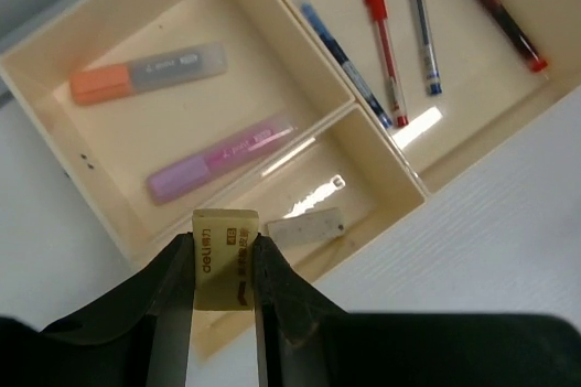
Poking the orange marker seen at (x=143, y=73) so it drifts toward the grey eraser: left or right side, as the camera sees it? -> Left.
If the true camera distance of the purple marker seen at (x=221, y=157) were mistakenly recorded as the distance of the tan eraser block seen at (x=227, y=273), would the recorded value for the tan eraser block seen at (x=227, y=273) be too high or too low? -> Too high.
When painting this scene from back to front, would the grey eraser be painted before the tan eraser block seen at (x=227, y=273)? -> Yes.
Suppose the photo fades out column by column, beginning on the left. Is the orange marker seen at (x=143, y=73) gone before the middle of the picture? -> Yes.
Which side of the photo, top or bottom, should a crop start from so that the orange marker seen at (x=143, y=73) disappears before the purple marker seen at (x=221, y=157)? -> Top.
